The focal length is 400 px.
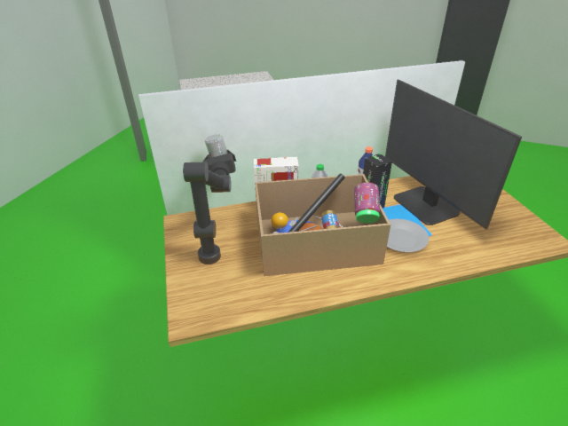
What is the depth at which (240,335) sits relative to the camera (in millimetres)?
1937

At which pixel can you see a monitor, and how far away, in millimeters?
(447, 157), 1414 millimeters

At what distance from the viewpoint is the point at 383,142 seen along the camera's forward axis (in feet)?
6.35

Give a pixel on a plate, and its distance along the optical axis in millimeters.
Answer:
[406,236], 1441 millimeters

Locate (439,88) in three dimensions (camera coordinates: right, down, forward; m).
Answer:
(0.713, -0.571, 1.838)

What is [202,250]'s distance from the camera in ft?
4.39

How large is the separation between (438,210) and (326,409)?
3.024 ft

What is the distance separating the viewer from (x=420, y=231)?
1447mm

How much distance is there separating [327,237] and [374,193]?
216mm

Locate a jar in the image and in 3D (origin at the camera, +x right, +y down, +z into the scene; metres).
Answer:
(366, 202), at (0.264, -0.032, 1.278)

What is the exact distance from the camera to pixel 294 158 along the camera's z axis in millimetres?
1514

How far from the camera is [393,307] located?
2056 millimetres

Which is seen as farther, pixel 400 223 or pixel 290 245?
pixel 400 223

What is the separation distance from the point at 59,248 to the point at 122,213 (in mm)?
446

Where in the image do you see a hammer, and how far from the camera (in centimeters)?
[317,204], 136.5 centimeters

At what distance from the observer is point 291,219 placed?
1534 millimetres

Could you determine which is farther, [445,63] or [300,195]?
[445,63]

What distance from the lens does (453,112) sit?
133.3 centimetres

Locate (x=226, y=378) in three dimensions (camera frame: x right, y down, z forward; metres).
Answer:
(-0.251, 0.724, 1.758)

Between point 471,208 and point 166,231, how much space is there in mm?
1091

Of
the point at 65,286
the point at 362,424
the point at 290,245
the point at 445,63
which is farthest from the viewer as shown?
the point at 65,286
